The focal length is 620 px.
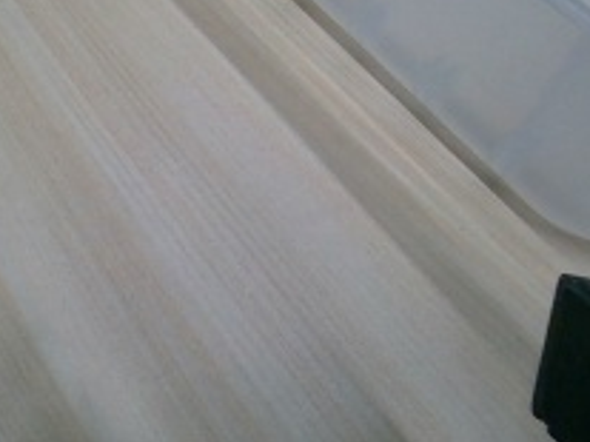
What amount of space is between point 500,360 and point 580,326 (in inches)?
2.00

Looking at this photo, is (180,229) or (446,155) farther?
(446,155)

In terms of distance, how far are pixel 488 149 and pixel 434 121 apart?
0.017 metres

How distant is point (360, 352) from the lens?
133 mm

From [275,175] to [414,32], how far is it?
0.049 m

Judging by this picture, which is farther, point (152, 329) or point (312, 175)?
point (312, 175)

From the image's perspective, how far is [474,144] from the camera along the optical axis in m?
0.164

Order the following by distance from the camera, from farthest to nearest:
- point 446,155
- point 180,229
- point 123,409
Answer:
1. point 446,155
2. point 180,229
3. point 123,409

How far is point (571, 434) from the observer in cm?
9.1

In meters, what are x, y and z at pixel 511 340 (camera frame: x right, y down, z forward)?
(0.044, 0.025, 0.141)

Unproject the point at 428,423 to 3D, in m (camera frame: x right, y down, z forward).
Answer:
(0.025, 0.040, 0.127)

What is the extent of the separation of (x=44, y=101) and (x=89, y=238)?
44 mm

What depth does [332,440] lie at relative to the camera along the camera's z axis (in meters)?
0.122

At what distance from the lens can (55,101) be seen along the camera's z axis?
155 millimetres

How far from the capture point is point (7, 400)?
0.113 meters

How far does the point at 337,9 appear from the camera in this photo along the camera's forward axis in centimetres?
18.2

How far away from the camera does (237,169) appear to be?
0.153 meters

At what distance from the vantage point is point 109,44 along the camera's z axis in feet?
0.554

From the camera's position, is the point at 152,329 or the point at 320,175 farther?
the point at 320,175

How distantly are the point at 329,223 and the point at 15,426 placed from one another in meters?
0.082

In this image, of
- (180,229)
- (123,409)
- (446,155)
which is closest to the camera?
(123,409)

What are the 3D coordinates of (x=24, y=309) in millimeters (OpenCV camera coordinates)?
(-57, 19, 123)

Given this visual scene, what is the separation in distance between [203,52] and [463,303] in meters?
0.094
